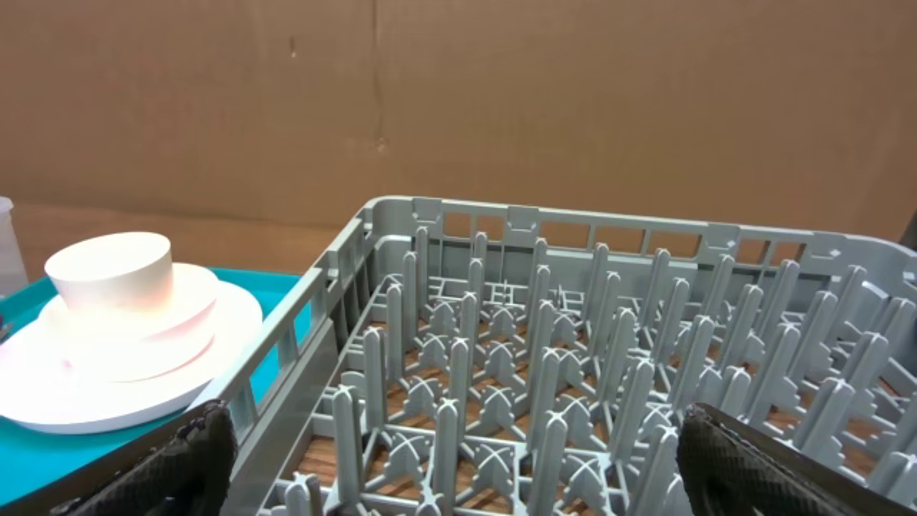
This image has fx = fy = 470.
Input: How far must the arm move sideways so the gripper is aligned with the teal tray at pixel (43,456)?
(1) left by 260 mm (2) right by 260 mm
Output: (1) left by 260 mm
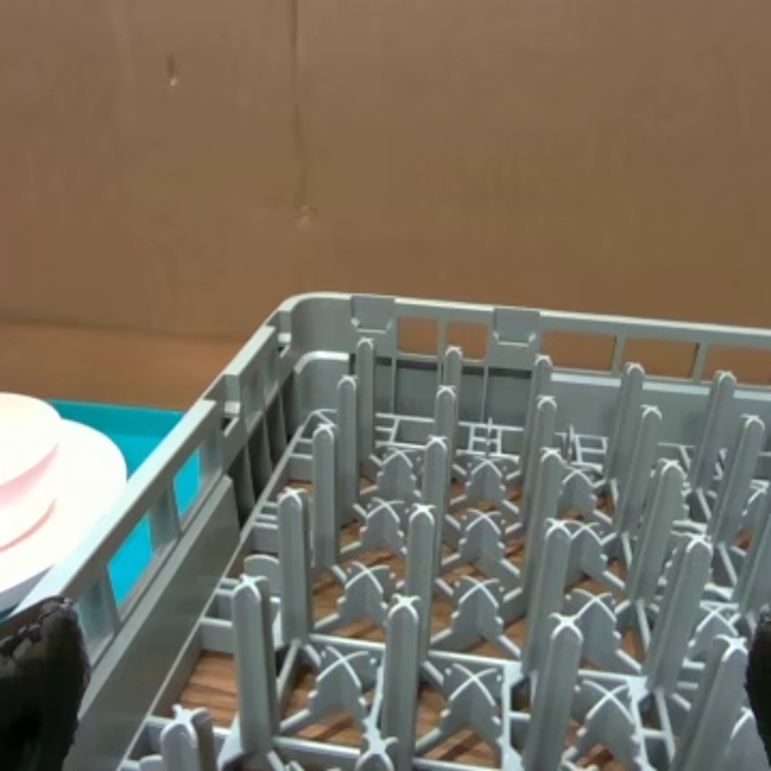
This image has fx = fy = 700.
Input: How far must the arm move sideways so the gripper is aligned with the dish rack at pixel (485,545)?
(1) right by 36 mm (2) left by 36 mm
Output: (1) right by 36 mm
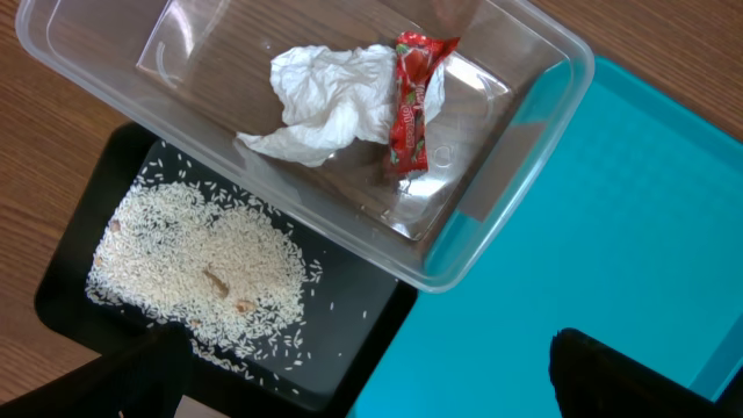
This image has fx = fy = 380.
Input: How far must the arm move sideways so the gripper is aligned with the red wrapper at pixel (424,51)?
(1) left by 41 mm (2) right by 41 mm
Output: (2) right by 41 mm
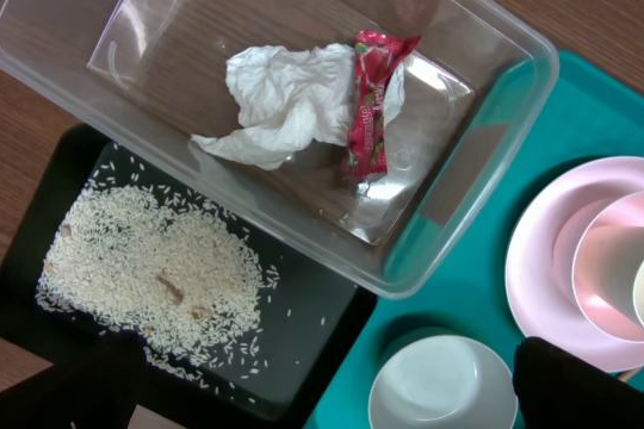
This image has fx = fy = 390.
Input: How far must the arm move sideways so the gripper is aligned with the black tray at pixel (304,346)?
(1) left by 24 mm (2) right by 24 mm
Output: (1) left by 24 mm
